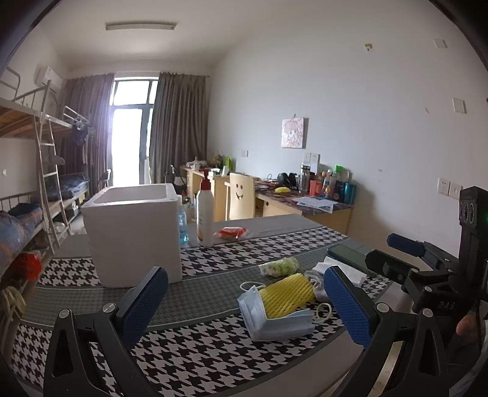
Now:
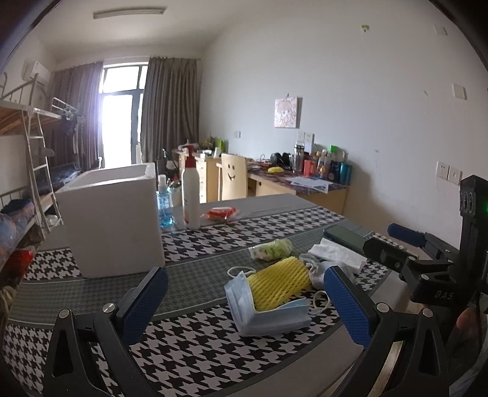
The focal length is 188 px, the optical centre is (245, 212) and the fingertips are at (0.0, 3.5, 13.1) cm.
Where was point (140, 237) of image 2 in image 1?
[161, 253]
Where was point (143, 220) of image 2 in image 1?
[163, 239]
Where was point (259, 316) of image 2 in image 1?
[270, 322]
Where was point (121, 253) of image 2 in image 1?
[142, 266]
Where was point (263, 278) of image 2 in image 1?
[272, 291]
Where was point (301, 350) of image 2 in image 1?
[306, 353]
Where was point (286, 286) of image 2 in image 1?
[292, 299]
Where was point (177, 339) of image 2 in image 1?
[195, 343]
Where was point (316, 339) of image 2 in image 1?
[318, 345]
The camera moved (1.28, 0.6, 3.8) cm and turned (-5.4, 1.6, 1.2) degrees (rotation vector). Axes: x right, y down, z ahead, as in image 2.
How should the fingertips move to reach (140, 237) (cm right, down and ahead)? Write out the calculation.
Match in image 1: (161, 253)
Lens distortion: too large to triangulate
Estimated depth ≈ 25.6 cm
Right of the camera ≈ -16.2 cm
Down from the camera ≈ 3.8 cm
From the fingertips = (right, down, depth) - fingertips = (-16.2, 3.8, 25.6) - (0.0, 3.5, 13.1) = (-16.2, 0.3, 12.5) cm
Between the fingers? no
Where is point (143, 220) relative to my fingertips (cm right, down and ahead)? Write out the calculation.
Match in image 1: (163, 239)
Lens distortion: too large to triangulate
Estimated depth ≈ 25.1 cm
Right of the camera ≈ -15.2 cm
Down from the camera ≈ 1.2 cm
From the fingertips = (right, down, depth) - fingertips = (-15.2, 1.2, 25.1) - (0.0, 3.5, 13.1) = (-15.2, -2.3, 12.0) cm
Between the fingers? no
